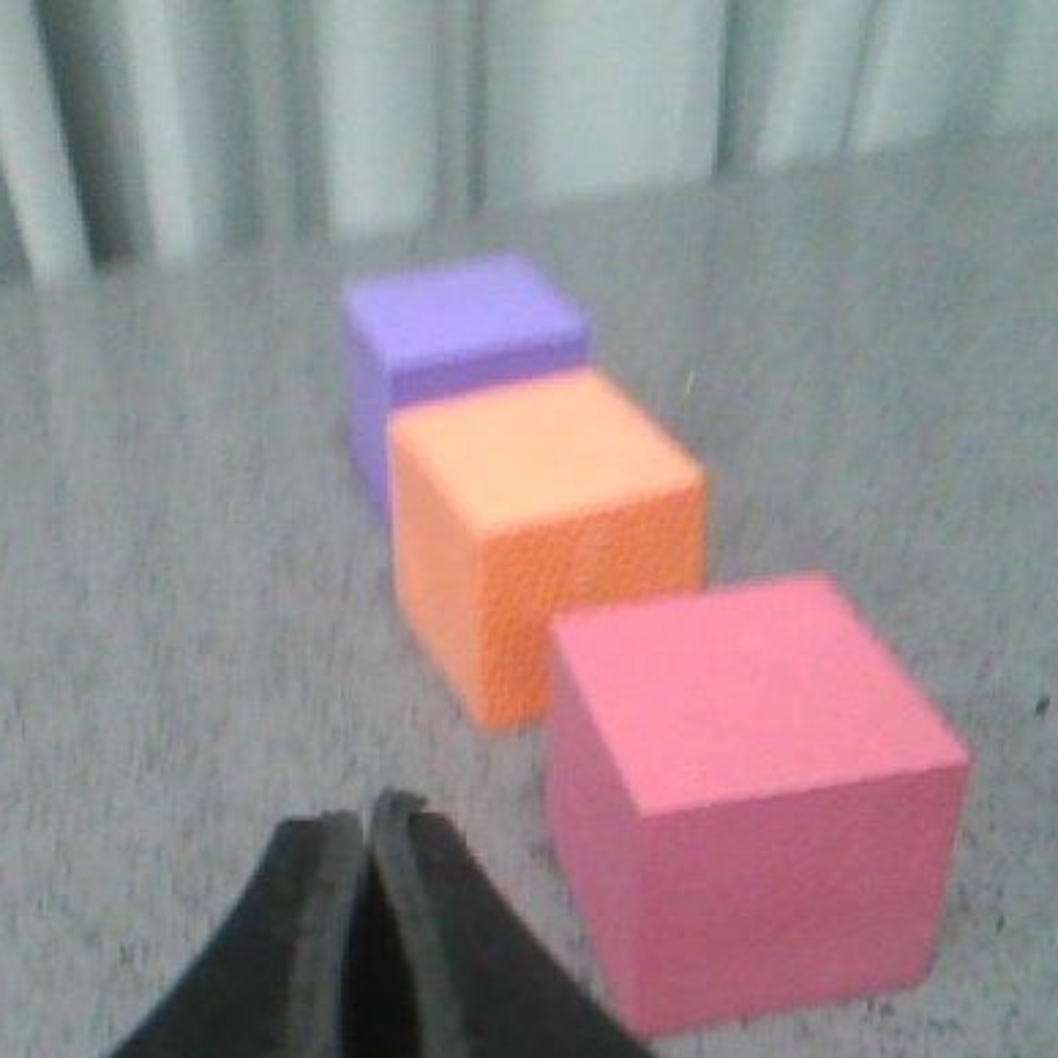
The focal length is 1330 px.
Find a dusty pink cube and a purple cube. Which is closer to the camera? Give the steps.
Dusty pink cube: pixel (756, 797), depth: about 22.9 cm
Purple cube: pixel (456, 342), depth: about 38.7 cm
Comparison: 22.9 < 38.7
Closer: dusty pink cube
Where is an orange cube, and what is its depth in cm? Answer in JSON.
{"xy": [543, 533], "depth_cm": 30.7}
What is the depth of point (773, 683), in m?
0.252
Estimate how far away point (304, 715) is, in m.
0.348
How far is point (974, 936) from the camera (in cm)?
27.3
